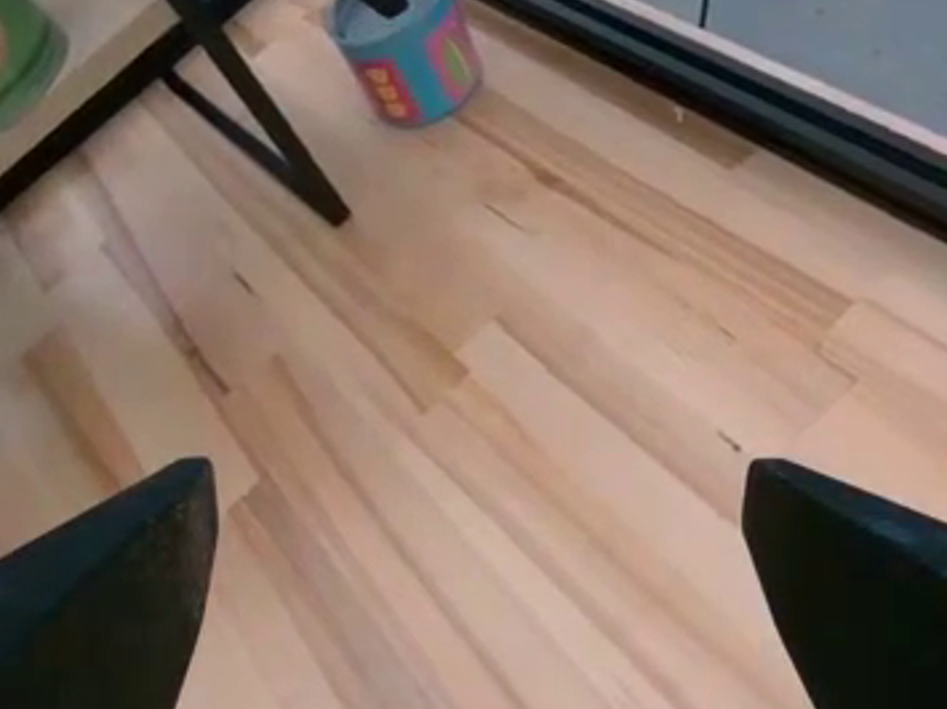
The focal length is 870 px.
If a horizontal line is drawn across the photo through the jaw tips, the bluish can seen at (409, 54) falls above it.
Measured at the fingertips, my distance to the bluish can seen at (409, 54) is 347 millimeters.
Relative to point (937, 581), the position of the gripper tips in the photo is higher.
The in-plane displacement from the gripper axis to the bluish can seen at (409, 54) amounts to 13 millimeters left and 39 millimeters up.
